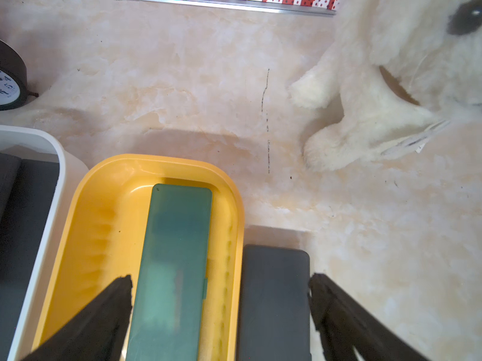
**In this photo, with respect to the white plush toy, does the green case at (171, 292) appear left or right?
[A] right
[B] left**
B

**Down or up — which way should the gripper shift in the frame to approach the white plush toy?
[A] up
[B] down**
A

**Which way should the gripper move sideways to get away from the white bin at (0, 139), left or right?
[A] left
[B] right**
B

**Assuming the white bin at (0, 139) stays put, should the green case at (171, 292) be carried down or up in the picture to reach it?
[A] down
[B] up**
B

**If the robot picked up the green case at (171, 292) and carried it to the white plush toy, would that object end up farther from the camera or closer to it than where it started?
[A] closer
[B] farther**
A

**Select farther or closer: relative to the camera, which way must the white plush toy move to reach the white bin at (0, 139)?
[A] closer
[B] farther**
B

